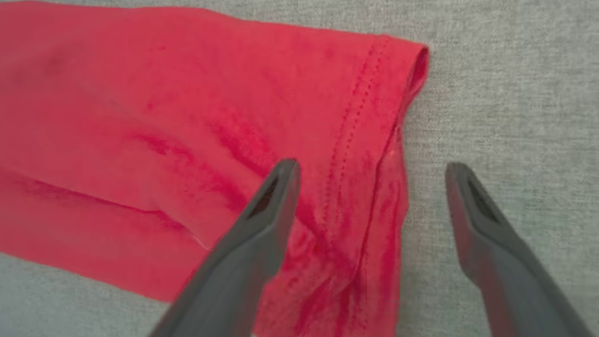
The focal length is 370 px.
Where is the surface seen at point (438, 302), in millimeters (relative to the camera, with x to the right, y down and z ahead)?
(52, 50, 135)

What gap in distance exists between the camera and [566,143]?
111 millimetres

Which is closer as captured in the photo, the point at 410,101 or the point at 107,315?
the point at 410,101

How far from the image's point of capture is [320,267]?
142 mm

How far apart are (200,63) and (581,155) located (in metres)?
0.15

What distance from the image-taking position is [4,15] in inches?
8.98

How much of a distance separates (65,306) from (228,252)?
0.21m

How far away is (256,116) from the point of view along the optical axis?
150mm

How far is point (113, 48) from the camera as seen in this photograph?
0.587 feet

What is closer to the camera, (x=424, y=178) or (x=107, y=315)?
(x=424, y=178)

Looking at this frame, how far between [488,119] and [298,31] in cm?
7.8

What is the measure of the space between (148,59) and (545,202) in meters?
0.17

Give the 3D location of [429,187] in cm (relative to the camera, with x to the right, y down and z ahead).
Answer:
(4.8, 0.8, 13.2)

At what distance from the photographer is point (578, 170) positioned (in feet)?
0.36

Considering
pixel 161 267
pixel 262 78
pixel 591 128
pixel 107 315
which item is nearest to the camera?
pixel 591 128

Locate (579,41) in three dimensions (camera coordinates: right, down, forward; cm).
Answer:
(9.4, -4.2, 10.7)

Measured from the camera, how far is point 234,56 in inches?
5.92

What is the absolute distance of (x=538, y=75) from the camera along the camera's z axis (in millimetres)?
113

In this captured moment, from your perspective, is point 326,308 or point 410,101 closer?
point 410,101

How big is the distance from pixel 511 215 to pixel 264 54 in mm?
110

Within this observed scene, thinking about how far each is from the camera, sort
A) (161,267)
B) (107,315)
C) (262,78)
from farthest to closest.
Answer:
(107,315) > (161,267) > (262,78)

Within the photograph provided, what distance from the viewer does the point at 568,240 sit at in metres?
0.11

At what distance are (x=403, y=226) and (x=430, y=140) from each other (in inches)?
1.34
